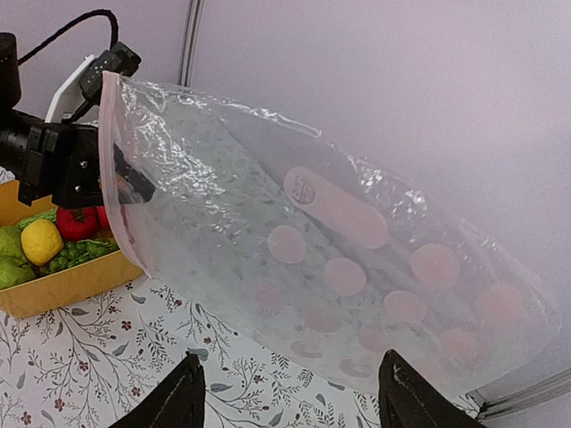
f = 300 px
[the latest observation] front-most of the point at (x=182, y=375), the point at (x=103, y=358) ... The point at (x=182, y=375).
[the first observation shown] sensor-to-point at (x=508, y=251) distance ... 15.2 inches.
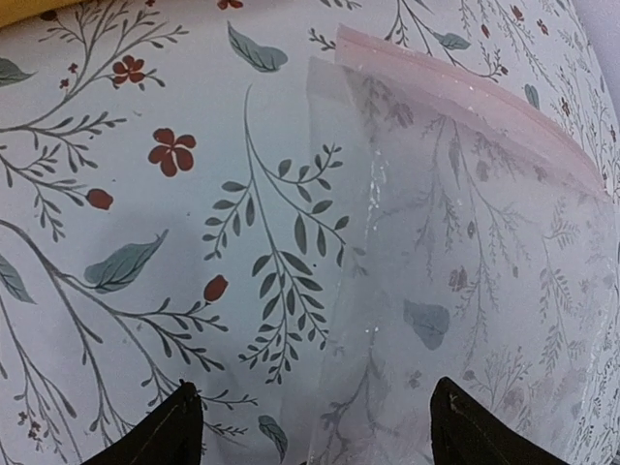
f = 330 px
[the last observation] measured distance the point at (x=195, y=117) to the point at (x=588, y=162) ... 11.1 inches.
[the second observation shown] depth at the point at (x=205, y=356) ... 4.0 inches.
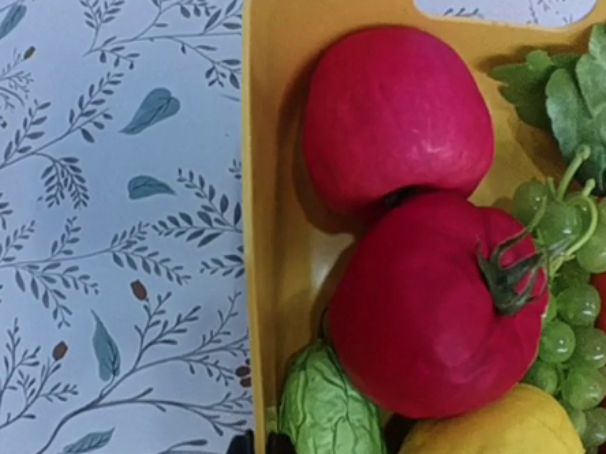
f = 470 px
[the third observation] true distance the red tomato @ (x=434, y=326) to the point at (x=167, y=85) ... 6.7 inches.
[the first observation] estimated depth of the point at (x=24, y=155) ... 6.6 inches.
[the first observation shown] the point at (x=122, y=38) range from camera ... 24.6 inches.
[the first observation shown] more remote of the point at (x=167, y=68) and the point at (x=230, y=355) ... The point at (x=167, y=68).
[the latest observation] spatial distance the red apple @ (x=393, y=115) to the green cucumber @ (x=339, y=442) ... 4.4 inches.
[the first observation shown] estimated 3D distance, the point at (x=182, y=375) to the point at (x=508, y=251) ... 19.1 inches.
